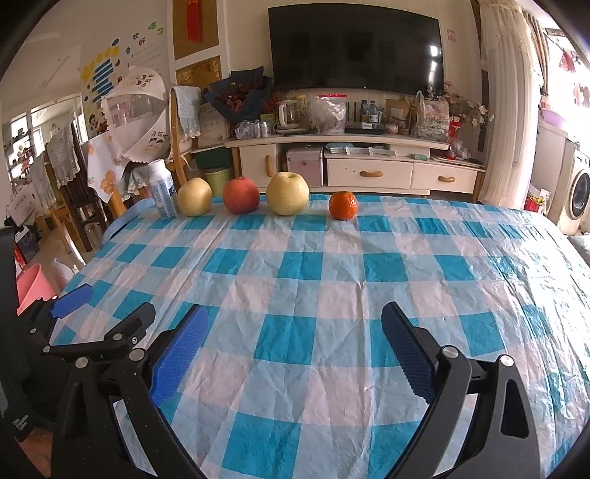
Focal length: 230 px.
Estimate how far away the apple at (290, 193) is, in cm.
42.3
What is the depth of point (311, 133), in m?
1.275
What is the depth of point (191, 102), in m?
1.188
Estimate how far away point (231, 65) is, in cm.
122.9
